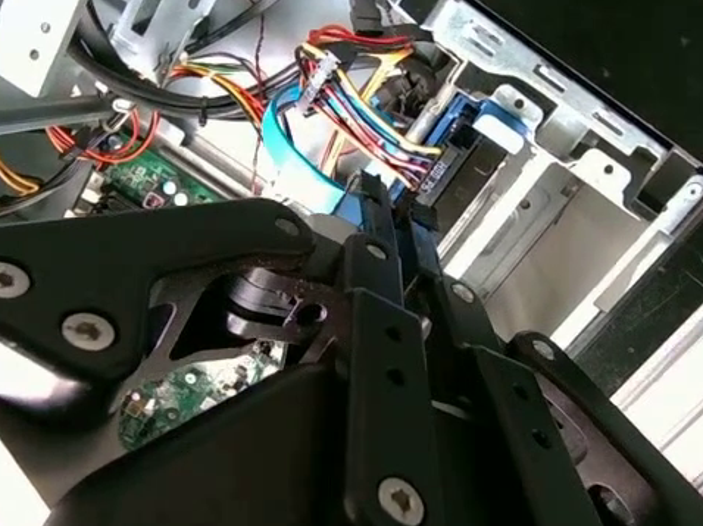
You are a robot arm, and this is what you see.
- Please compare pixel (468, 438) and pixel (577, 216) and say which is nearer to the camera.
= pixel (468, 438)
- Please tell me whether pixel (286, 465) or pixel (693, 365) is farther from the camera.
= pixel (693, 365)
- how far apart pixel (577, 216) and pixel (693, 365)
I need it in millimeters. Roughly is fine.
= 163
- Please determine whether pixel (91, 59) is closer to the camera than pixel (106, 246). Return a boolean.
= False
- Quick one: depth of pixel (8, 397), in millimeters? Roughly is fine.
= 67
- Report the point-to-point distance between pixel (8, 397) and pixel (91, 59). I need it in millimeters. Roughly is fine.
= 223
